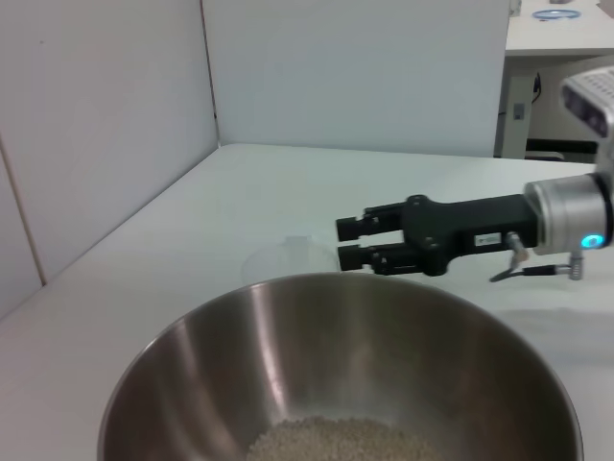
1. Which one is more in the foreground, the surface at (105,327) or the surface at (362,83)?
surface at (105,327)
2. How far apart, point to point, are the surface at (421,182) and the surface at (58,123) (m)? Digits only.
0.415
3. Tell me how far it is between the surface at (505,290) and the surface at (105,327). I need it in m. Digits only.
0.344
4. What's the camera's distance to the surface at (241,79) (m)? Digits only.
0.838
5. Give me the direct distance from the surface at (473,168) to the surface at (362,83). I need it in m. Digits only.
0.188
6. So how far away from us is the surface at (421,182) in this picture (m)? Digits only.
0.723
